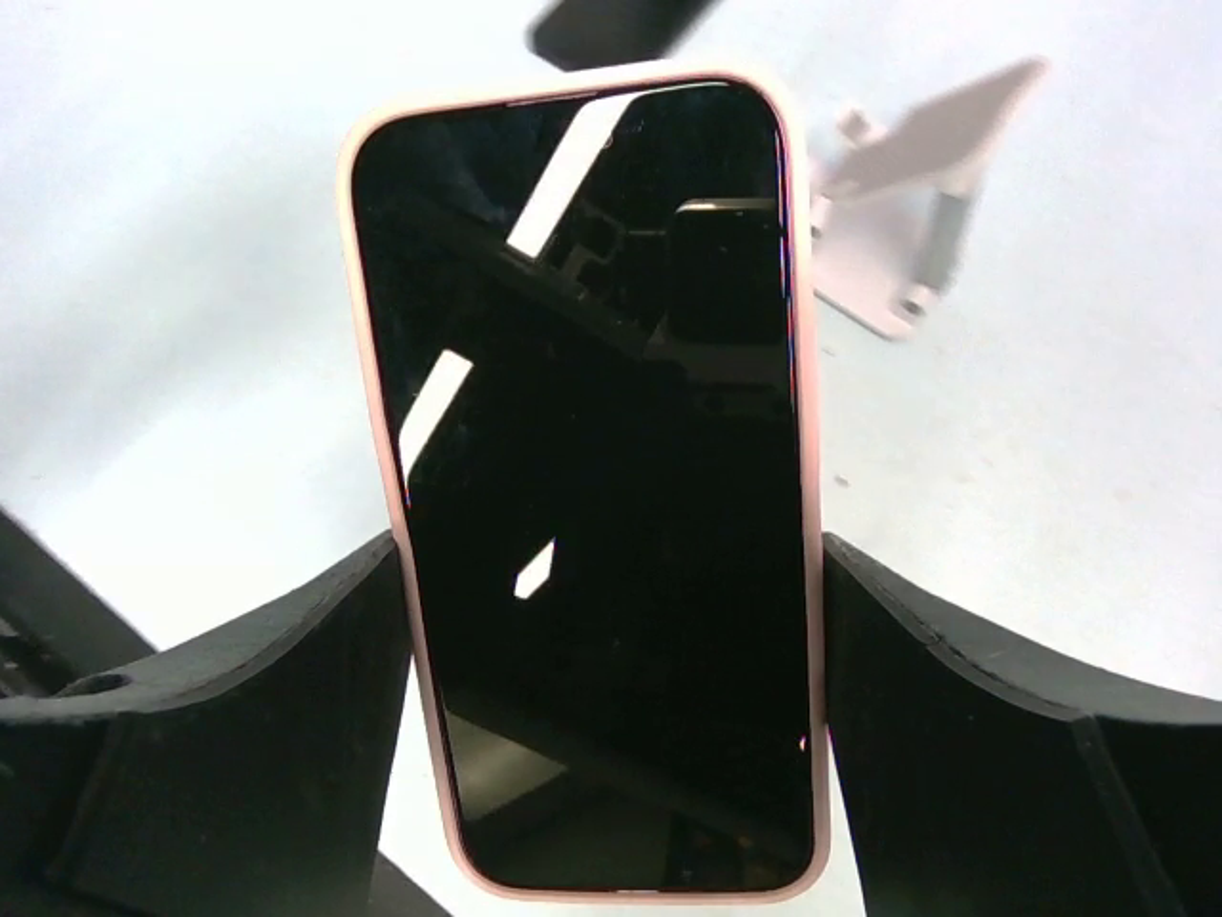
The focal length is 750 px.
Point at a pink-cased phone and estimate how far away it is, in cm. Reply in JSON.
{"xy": [631, 77], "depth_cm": 11.4}
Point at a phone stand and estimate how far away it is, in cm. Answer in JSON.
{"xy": [884, 256], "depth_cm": 38.3}
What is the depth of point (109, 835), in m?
0.06
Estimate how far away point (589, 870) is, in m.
0.14
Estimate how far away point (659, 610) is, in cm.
12.9
